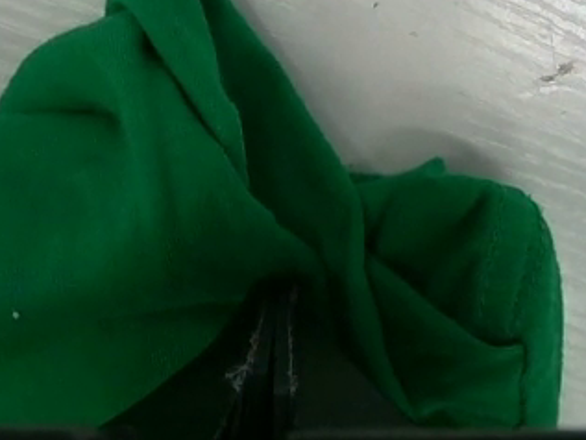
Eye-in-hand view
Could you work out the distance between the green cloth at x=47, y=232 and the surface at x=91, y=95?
I'd say 2.5 centimetres.
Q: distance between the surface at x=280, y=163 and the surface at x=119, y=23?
It comes to 3.8 centimetres.
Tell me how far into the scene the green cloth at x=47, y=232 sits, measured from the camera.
The depth is 12.7 centimetres.
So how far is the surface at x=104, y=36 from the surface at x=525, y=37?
Somewhere around 7.7 centimetres.
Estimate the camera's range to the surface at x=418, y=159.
Its depth is about 14.8 centimetres.
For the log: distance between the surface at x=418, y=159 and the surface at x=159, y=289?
Roughly 5.8 centimetres in a straight line.
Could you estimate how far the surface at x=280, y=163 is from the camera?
I'd say 13.7 centimetres.
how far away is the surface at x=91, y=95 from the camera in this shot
13.0 centimetres.
